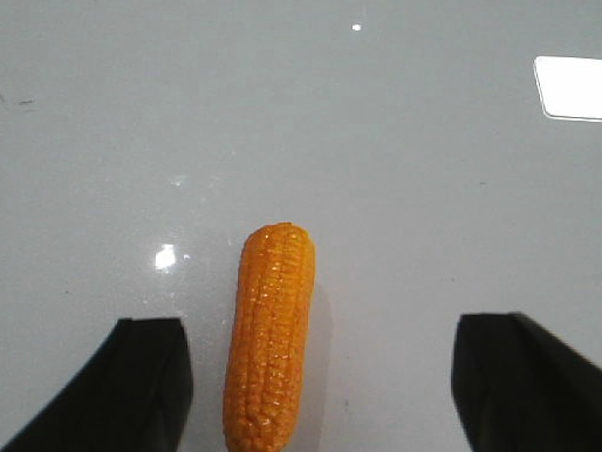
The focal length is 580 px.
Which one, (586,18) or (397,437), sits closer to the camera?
(397,437)

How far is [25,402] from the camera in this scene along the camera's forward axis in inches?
12.75

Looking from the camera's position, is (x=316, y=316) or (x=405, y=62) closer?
(x=316, y=316)

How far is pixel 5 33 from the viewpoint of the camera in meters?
0.498

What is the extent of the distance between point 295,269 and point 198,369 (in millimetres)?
81

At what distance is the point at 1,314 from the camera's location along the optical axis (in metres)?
0.352

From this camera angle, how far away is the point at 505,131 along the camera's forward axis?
438mm

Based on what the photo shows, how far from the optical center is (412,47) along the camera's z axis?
49.3 cm

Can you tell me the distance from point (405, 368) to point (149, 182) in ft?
0.705

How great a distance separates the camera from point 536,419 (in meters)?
0.083

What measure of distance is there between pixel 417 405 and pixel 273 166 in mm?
190

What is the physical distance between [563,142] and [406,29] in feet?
0.554

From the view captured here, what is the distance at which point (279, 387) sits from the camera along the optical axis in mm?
293

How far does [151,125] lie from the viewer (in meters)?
0.439

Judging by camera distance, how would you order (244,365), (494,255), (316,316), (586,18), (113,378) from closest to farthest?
(113,378) < (244,365) < (316,316) < (494,255) < (586,18)

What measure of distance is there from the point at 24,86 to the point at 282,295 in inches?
11.70

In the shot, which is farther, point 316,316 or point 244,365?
point 316,316

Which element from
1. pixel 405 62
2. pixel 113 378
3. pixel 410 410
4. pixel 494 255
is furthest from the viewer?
pixel 405 62

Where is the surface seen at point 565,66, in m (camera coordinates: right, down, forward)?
(0.222, -0.134, 0.481)

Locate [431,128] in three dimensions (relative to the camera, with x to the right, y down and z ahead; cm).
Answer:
(10.0, -7.5, 44.0)

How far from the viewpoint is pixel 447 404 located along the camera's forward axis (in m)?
0.324

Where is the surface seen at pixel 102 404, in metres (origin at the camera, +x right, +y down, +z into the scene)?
(-0.028, 0.025, 0.083)

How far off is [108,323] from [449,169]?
0.831 feet
